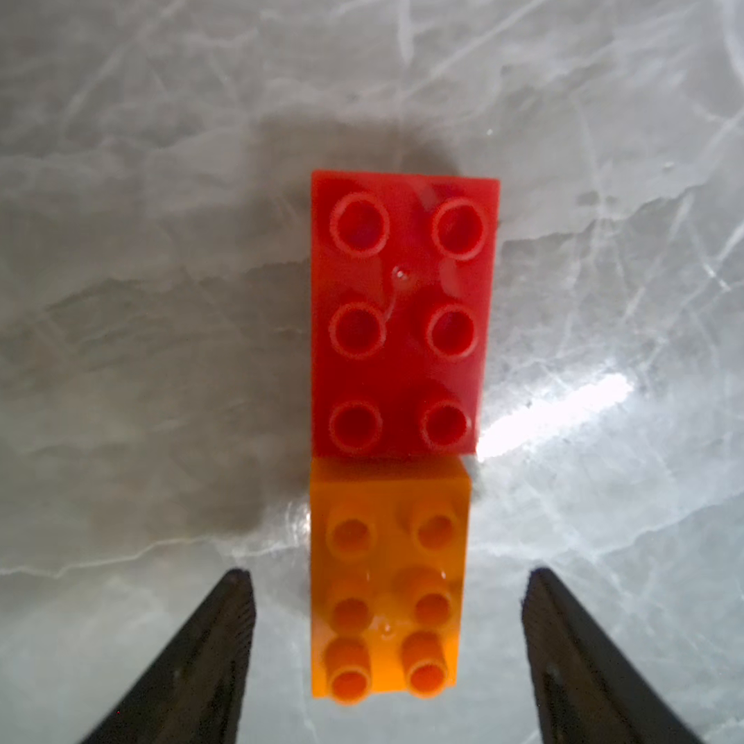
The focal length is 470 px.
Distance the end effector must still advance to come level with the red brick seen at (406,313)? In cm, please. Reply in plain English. Roughly 1.2 centimetres.
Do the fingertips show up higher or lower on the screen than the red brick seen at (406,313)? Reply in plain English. The fingertips are lower in the photo.
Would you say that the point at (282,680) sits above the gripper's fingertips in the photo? No.
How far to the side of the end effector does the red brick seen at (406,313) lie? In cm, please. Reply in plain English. Maybe 0.3 centimetres to the right.
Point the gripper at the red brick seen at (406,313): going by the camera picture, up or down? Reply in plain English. Up.
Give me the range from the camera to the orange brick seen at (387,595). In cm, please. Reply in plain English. It's 9.5 centimetres away.
